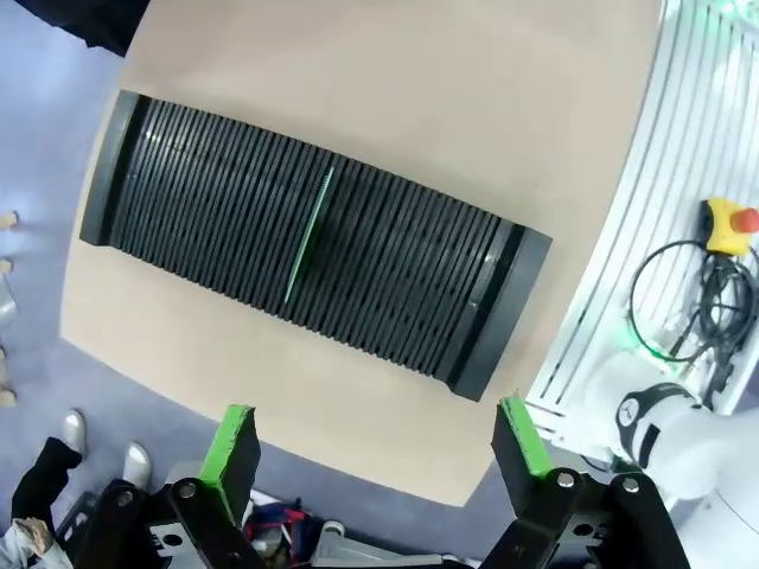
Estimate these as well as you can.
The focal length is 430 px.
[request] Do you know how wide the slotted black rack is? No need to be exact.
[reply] It measures about 17 centimetres.
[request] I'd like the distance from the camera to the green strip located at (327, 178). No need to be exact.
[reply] Looks like 40 centimetres.
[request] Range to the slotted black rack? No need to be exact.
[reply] Roughly 42 centimetres.
